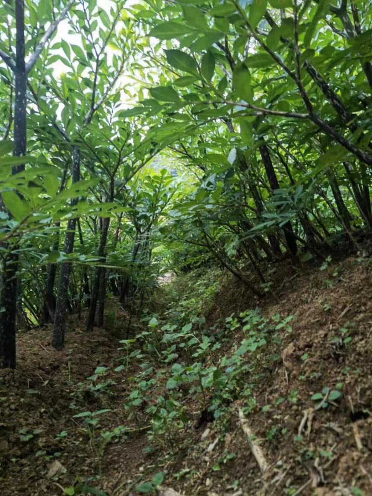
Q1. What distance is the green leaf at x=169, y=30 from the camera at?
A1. 107 centimetres

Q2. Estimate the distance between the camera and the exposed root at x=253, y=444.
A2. 124 centimetres

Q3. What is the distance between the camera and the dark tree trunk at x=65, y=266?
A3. 253 centimetres

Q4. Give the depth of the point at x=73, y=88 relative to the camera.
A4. 264 centimetres

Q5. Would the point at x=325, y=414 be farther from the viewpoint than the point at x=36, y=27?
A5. no

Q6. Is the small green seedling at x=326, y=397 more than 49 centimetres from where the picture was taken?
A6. yes

